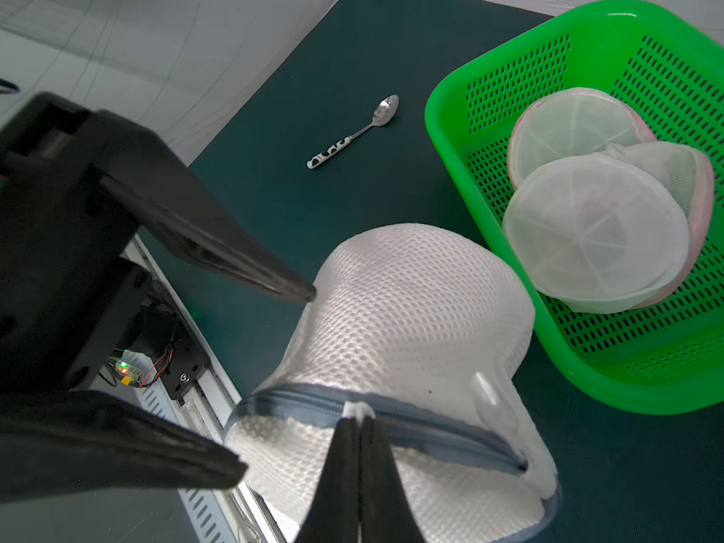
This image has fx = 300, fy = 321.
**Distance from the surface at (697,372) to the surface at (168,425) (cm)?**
~35.4 centimetres.

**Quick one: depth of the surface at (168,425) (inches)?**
~4.1 inches.

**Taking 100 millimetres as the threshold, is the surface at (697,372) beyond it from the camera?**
Yes.

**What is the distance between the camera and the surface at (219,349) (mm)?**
~452 millimetres.

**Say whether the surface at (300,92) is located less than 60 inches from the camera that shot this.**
Yes.

